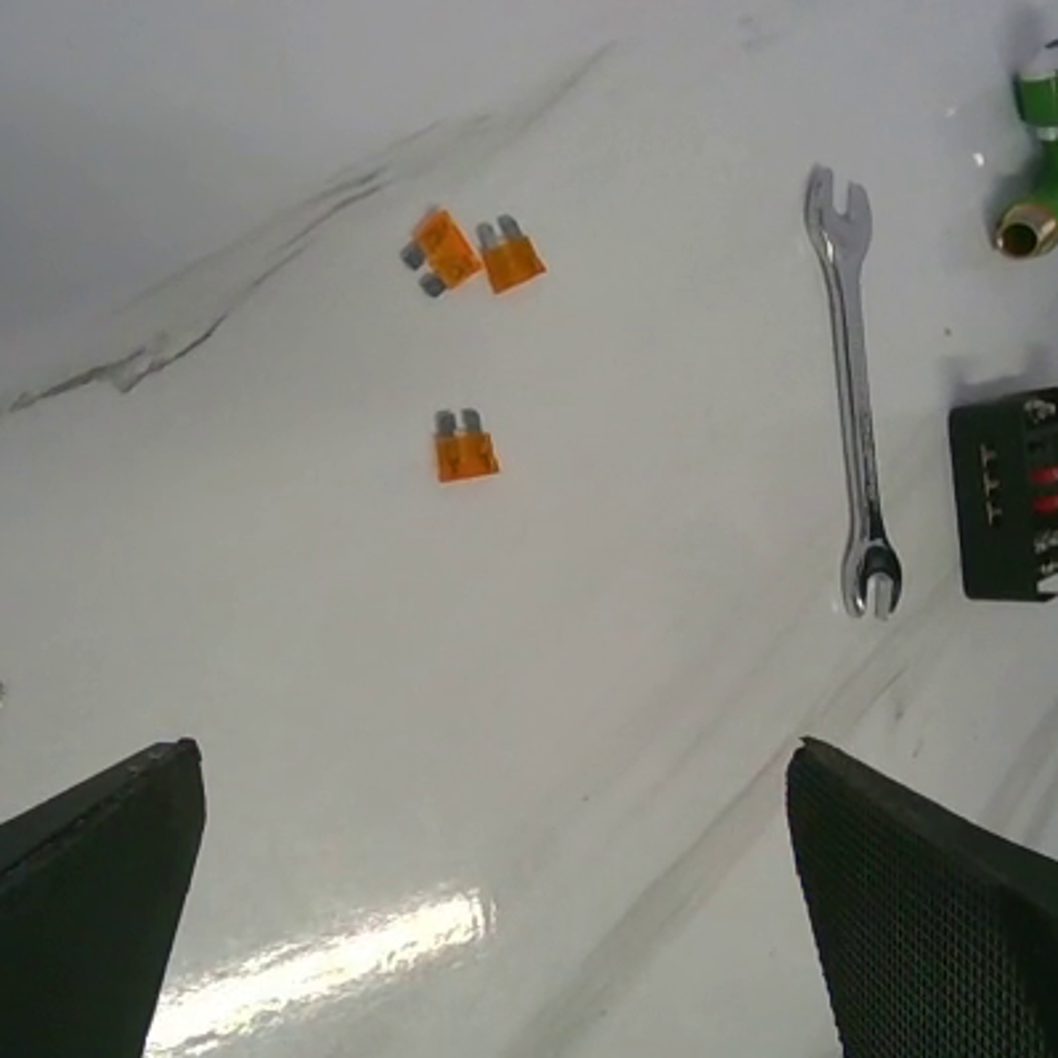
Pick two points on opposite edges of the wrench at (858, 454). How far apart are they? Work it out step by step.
True size ≈ 15.5 cm
Edge pixels: (838, 214), (871, 611)
Size in pixels = √((871 − 838)² + (611 − 214)²) = 398 px
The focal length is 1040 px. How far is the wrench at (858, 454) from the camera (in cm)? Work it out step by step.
Depth = focal length × true size / size in pixels = 1040 × 15.5 / 398 = 40.5 cm
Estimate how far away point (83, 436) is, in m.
0.23
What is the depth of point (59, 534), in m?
0.23
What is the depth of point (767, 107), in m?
0.37
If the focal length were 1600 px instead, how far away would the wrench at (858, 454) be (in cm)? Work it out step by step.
Depth = focal length × true size / size in pixels = 1600 × 15.5 / 398 = 62.3 cm
